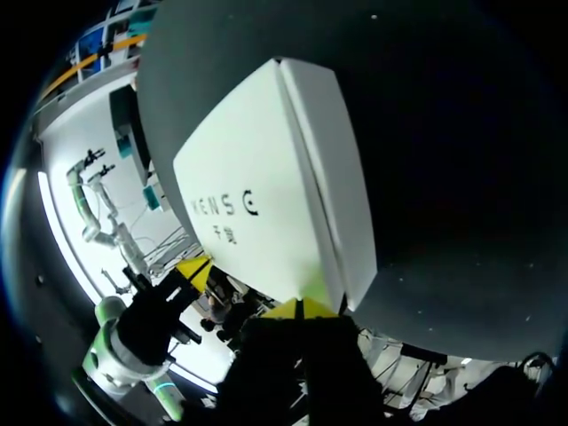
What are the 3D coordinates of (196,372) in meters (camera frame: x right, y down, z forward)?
(-1.919, 2.785, 2.351)

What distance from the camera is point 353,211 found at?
0.302 ft

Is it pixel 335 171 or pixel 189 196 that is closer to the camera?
pixel 335 171

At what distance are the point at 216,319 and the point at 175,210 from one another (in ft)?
7.810

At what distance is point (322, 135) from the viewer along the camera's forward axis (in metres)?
0.070

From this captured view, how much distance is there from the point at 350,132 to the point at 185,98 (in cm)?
23.1

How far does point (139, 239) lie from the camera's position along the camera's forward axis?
2121 millimetres

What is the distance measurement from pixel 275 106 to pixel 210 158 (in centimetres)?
6.8

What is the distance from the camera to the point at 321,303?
0.321 ft

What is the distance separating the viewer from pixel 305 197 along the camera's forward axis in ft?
0.240

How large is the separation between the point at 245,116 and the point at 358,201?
0.234ft

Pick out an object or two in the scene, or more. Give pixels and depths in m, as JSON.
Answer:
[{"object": "box", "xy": [266, 187], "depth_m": 0.084}]

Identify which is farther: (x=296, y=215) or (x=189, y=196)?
(x=189, y=196)

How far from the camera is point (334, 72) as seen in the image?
73 millimetres

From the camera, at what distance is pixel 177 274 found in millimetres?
187

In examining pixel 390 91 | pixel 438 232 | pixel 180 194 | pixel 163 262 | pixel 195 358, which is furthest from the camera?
pixel 195 358

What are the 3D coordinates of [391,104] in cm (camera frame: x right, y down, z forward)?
(4.6, -6.0, 6.7)

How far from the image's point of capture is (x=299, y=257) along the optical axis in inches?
3.65
